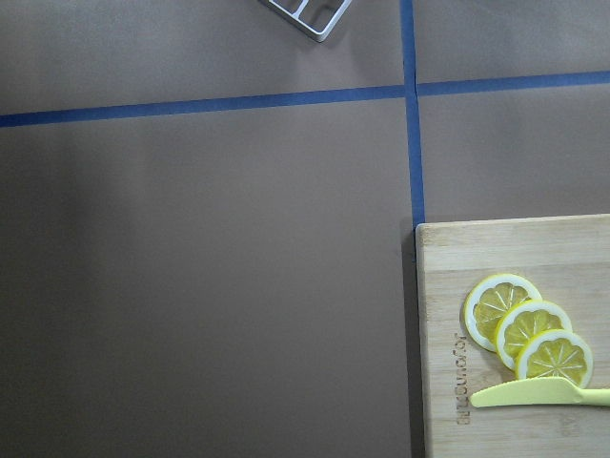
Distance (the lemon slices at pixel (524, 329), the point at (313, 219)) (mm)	176
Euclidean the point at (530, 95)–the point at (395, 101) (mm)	105
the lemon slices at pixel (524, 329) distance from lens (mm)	322
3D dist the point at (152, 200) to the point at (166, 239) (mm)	33
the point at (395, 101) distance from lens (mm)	350
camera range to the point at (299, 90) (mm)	352
